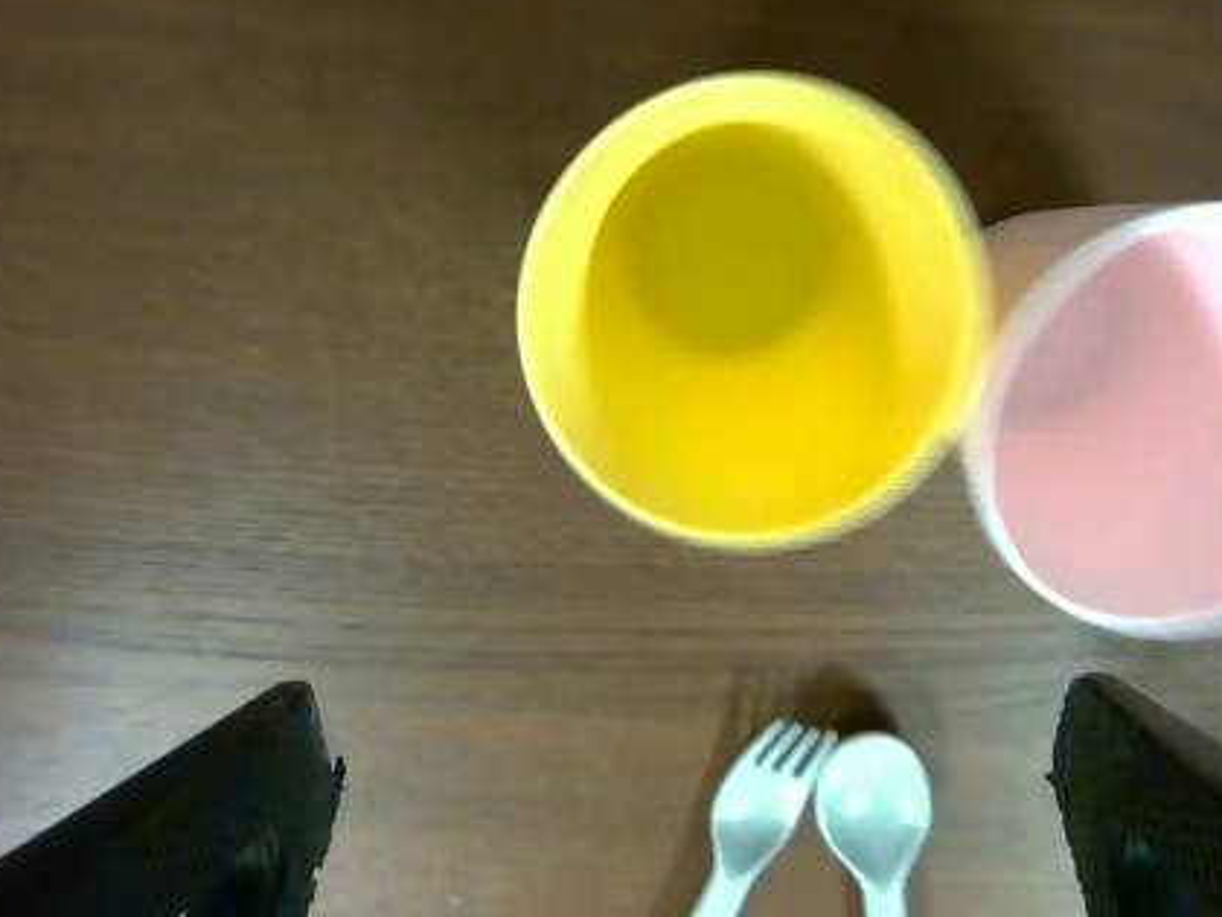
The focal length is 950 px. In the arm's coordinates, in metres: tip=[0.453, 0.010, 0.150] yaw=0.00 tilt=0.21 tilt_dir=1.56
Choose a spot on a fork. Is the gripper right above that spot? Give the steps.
Fork: at (763, 796)
Going straight down, the gripper lands at: (701, 462)
Error right in the image ~ 0.019 m
Error up in the image ~ -0.124 m
Image right, in the arm's axes = (cos(yaw), sin(yaw)) = (cos(0.00), sin(0.00)) = (1.000, 0.000)
Image up, in the arm's axes = (-sin(yaw), cos(yaw)) = (0.000, 1.000)
Move = error right * image right + error up * image up = 0.019 * (1.000, 0.000) + (-0.124) * (0.000, 1.000) = (0.019, -0.124) m
Target = tip + move = (0.453, 0.010) + (0.019, -0.124) = (0.472, -0.114) m
Length of the move = sqrt(0.019**2 + (-0.124)**2) = 0.125 m
Lined up (within 0.02 m)? 0.125 >= 0.02, so no
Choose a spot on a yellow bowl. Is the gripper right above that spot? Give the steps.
Yellow bowl: at (755, 292)
Going straight down, the gripper lands at: (701, 462)
Error right in the image ~ 0.013 m
Error up in the image ~ 0.023 m
Image right, in the arm's axes = (cos(yaw), sin(yaw)) = (cos(0.00), sin(0.00)) = (1.000, 0.000)
Image up, in the arm's axes = (-sin(yaw), cos(yaw)) = (0.000, 1.000)
Move = error right * image right + error up * image up = 0.013 * (1.000, 0.000) + 0.023 * (0.000, 1.000) = (0.013, 0.023) m
Target = tip + move = (0.453, 0.010) + (0.013, 0.023) = (0.466, 0.033) m
Length of the move = sqrt(0.013**2 + 0.023**2) = 0.026 m
Lined up (within 0.02 m)? 0.026 >= 0.02, so no
